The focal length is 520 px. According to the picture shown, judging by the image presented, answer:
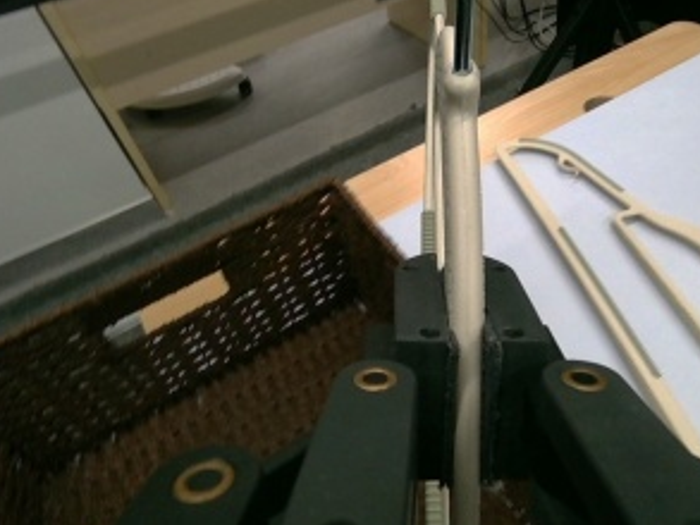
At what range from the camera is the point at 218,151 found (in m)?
1.697

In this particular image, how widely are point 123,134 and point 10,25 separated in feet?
1.035

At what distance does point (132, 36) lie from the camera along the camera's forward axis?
126.3 cm

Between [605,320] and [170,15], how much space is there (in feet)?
4.158

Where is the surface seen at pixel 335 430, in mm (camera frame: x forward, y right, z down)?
(61, -2, 20)

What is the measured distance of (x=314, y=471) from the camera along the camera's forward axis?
0.179 ft

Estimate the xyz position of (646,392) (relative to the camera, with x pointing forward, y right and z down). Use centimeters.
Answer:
(32.7, 19.8, 8.7)

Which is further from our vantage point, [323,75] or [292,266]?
[323,75]

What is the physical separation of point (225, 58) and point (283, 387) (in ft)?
4.032

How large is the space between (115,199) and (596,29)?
1.453m

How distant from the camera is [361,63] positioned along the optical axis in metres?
1.953

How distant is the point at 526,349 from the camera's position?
0.073 m

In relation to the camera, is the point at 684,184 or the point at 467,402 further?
the point at 684,184

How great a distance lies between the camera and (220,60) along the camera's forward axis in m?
1.394

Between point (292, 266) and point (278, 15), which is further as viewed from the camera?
point (278, 15)

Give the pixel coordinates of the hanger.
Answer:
(462, 196)

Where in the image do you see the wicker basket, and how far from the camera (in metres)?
[70, 375], 0.331 metres

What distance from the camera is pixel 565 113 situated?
575 mm

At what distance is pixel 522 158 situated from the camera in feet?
1.665
